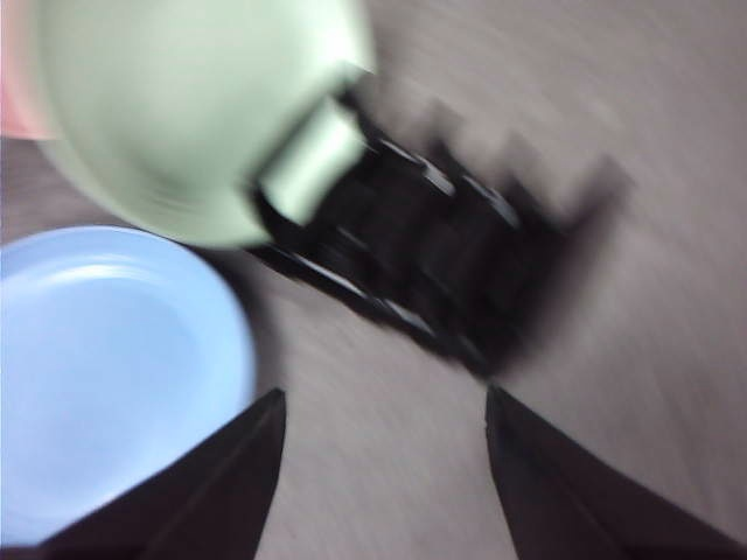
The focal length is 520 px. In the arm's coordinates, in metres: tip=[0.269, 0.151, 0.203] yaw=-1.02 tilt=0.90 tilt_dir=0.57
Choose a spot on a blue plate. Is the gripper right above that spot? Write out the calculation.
Blue plate: at (128, 352)
Spot straight below the gripper: (391, 505)
Error right in the picture: about -0.149 m
Error up in the picture: about 0.079 m
Picture right, in the arm's axes = (cos(yaw), sin(yaw)) = (cos(-1.02), sin(-1.02)) = (0.523, -0.852)
Picture up, in the arm's axes = (-sin(yaw), cos(yaw)) = (0.852, 0.523)
Move = error right * picture right + error up * picture up = -0.149 * (0.523, -0.852) + 0.079 * (0.852, 0.523) = (-0.011, 0.168) m
Goal = tip + move = (0.269, 0.151) + (-0.011, 0.168) = (0.258, 0.319) m
Distance to move = sqrt((-0.011)^2 + 0.168^2) = 0.168 m
Lined up (within 0.02 m)? 0.168 >= 0.02, so no
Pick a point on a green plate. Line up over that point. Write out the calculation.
Green plate: at (169, 96)
Spot straight below the gripper: (391, 505)
Error right in the picture: about -0.121 m
Error up in the picture: about 0.198 m
Picture right, in the arm's axes = (cos(yaw), sin(yaw)) = (cos(-1.02), sin(-1.02)) = (0.523, -0.852)
Picture up, in the arm's axes = (-sin(yaw), cos(yaw)) = (0.852, 0.523)
Move = error right * picture right + error up * picture up = -0.121 * (0.523, -0.852) + 0.198 * (0.852, 0.523) = (0.105, 0.207) m
Goal = tip + move = (0.269, 0.151) + (0.105, 0.207) = (0.374, 0.358) m
Distance to move = sqrt(0.105^2 + 0.207^2) = 0.232 m
Lined up before moving (within 0.02 m)? 0.232 >= 0.02, so no
